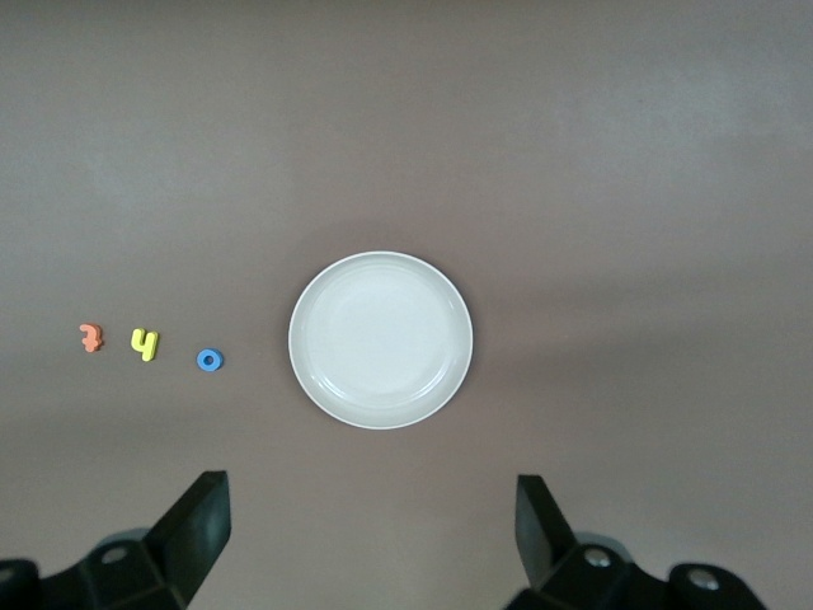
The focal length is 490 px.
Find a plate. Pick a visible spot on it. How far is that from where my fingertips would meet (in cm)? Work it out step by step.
Where the fingertips would meet: pixel (377, 486), depth ≈ 16.4 cm
Plate: pixel (379, 333), depth ≈ 55.0 cm
Forward = object depth - fingertip depth = 55.0 - 16.4 = 38.6 cm
Right of the fingertips ≈ -2.3 cm
Down from the fingertips ≈ -3.0 cm
Total distance = √(forward² + right² + down²) = √(38.6² + (-2.3)² + (-3.0)²) = 38.8 cm
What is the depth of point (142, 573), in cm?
10.1
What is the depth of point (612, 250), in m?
0.549
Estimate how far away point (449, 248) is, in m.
0.540
